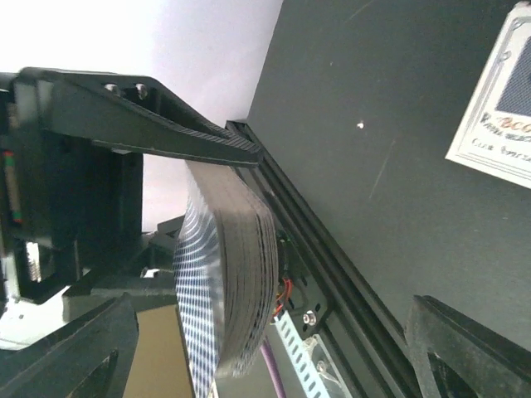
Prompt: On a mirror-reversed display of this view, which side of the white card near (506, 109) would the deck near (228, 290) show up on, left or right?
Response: Right

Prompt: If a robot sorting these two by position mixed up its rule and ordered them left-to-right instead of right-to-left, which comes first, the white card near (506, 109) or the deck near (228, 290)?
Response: The deck

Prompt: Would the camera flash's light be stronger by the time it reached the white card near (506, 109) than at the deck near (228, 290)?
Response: No

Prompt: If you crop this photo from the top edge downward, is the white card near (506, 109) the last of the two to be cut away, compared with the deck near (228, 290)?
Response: No

